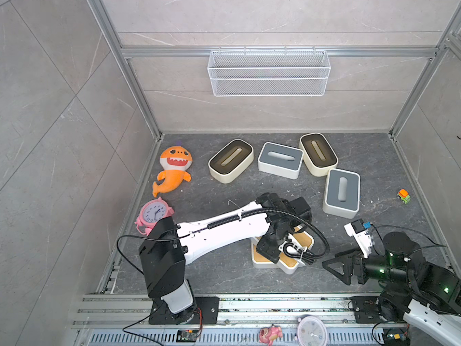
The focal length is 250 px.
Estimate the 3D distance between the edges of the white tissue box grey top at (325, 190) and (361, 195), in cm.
13.4
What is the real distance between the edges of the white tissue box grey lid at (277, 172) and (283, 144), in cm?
13.5
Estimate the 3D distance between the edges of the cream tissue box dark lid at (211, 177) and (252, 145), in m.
0.222
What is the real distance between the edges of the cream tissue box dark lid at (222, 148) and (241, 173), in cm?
15.0
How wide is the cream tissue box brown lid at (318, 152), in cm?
14.6
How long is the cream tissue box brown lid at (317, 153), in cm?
22.2
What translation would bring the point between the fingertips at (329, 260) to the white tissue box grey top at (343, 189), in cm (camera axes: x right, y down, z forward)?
13.5, -15.1, 31.0
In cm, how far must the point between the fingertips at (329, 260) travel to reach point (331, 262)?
6.1
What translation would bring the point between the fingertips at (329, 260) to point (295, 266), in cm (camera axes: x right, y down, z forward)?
-9.0, 3.2, 3.6
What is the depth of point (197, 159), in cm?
112.4
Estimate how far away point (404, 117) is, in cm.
117.6
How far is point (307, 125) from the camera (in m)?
1.249
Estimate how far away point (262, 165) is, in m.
1.044
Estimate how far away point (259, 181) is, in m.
1.051
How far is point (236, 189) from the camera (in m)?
1.027
